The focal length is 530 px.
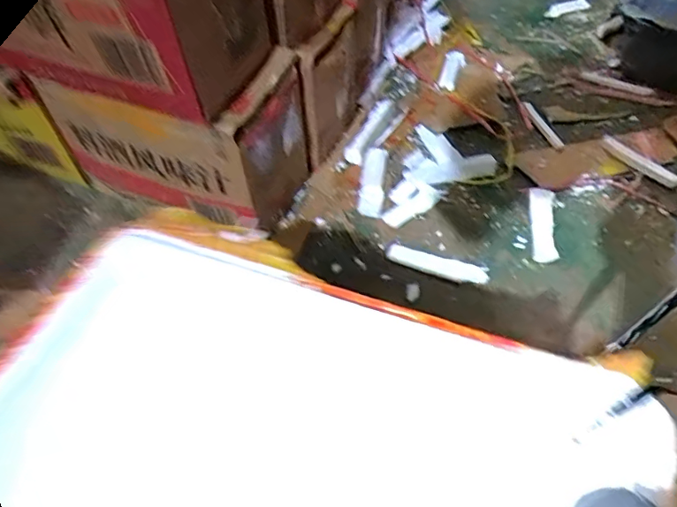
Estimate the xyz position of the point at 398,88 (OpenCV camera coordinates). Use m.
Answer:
(0.112, -0.309, 0.986)

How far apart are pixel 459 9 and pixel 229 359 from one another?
100.7 cm

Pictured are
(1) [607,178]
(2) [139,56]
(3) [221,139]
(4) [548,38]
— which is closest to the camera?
(2) [139,56]

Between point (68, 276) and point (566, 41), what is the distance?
1038mm

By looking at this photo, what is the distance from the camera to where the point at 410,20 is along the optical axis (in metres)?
1.067

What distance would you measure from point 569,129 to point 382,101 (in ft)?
1.100

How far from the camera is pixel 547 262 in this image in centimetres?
75.5

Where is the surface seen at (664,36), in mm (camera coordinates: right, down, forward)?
(589, -392, 952)

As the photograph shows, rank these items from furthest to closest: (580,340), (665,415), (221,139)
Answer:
1. (580,340)
2. (221,139)
3. (665,415)

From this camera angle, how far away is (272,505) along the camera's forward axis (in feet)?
1.514

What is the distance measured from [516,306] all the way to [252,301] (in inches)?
17.03

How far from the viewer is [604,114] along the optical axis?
0.955 m

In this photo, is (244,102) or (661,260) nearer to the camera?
(244,102)

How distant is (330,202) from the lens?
0.816m

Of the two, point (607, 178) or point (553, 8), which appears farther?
point (553, 8)

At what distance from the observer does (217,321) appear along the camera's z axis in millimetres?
429

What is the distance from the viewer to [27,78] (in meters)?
0.648

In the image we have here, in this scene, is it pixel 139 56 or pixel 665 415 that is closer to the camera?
pixel 665 415

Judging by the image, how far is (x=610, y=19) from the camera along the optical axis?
109.6 centimetres

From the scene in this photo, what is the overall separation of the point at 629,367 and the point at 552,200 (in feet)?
1.758

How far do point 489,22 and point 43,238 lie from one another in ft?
3.153

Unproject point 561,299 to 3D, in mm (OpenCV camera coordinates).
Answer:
(303, 63, 716)

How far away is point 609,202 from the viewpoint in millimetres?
826
